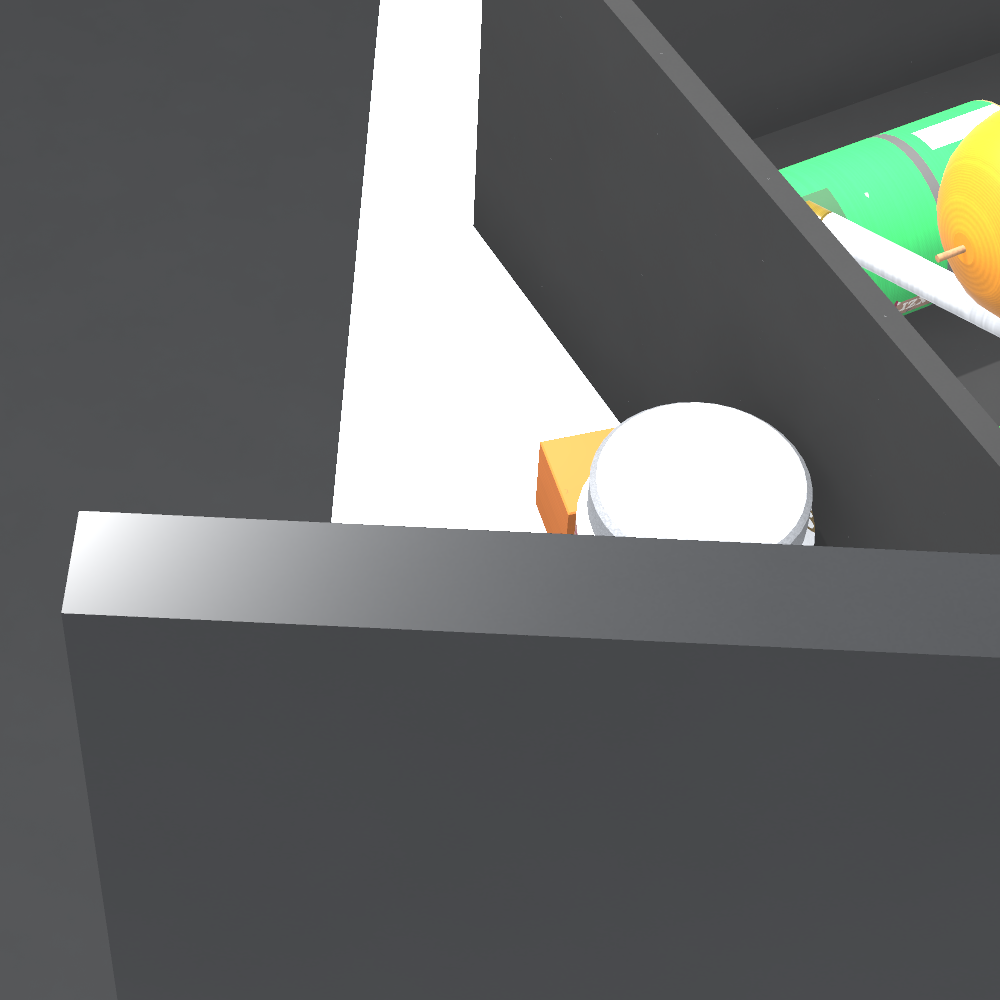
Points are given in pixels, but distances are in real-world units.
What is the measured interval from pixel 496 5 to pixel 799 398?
0.658 feet

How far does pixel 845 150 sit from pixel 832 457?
0.617ft

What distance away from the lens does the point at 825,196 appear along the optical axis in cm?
95.7

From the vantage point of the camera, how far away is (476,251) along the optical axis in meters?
1.03

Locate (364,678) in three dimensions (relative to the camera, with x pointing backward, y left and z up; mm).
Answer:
(-413, 21, -27)

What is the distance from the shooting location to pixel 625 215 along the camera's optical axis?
90.8cm

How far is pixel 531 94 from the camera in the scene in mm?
944

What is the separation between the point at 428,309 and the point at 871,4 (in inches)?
8.44

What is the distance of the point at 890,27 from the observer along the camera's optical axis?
1.06m

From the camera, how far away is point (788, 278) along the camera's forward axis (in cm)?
81.7

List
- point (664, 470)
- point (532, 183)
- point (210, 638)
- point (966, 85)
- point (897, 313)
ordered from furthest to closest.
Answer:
point (966, 85), point (532, 183), point (664, 470), point (897, 313), point (210, 638)

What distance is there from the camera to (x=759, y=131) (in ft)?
3.51

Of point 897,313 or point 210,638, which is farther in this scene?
point 897,313

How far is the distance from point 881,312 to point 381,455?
9.50 inches

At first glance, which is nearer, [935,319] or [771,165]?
[771,165]

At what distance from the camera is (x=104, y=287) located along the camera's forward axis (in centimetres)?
214.9

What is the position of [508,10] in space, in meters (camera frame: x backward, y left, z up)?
(-0.936, -0.003, 0.171)

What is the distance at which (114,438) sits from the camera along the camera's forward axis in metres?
2.05

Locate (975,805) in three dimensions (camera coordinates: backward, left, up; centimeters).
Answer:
(-43.4, -7.7, -4.9)

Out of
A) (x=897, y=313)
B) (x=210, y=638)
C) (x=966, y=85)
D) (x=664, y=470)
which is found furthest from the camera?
(x=966, y=85)

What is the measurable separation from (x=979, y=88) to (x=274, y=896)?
0.72m

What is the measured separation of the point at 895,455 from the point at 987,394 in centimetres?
20.4
